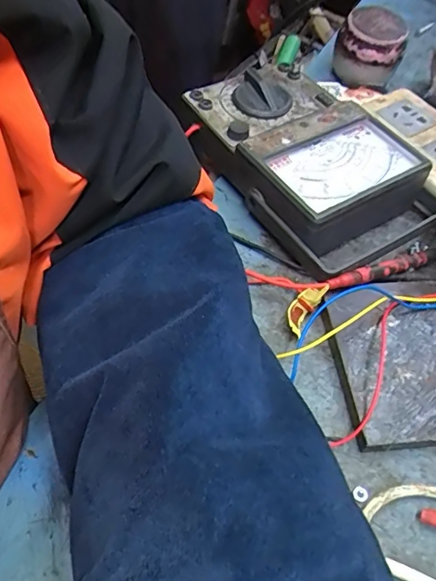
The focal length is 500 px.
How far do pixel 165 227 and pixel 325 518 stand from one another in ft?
0.466

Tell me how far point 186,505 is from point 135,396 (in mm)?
43

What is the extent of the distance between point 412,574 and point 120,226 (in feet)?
0.699

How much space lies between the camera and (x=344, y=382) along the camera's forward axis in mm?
296

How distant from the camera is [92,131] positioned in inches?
8.23

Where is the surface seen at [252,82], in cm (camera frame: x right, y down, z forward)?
(2.7, -16.3, 39.4)

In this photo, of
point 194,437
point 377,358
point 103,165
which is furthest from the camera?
point 377,358

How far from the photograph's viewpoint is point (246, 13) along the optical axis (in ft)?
5.188

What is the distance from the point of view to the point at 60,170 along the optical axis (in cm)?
19.8

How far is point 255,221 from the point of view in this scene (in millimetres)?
371

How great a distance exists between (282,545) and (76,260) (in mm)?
149

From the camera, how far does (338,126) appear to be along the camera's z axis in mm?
368

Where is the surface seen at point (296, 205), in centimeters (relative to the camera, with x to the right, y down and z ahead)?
(5.1, -5.5, 32.6)

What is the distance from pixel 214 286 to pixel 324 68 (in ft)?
1.167

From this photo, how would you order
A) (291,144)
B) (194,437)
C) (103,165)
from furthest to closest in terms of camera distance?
1. (291,144)
2. (103,165)
3. (194,437)

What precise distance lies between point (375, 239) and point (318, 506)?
24.4 centimetres

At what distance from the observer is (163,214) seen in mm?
245

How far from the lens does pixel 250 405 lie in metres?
0.213

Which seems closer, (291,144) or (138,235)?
(138,235)

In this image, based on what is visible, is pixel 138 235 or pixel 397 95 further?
pixel 397 95

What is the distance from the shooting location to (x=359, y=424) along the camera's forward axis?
10.87 inches

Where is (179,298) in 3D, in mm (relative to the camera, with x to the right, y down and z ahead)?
(-17, 4, 218)

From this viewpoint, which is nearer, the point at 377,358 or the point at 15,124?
the point at 15,124
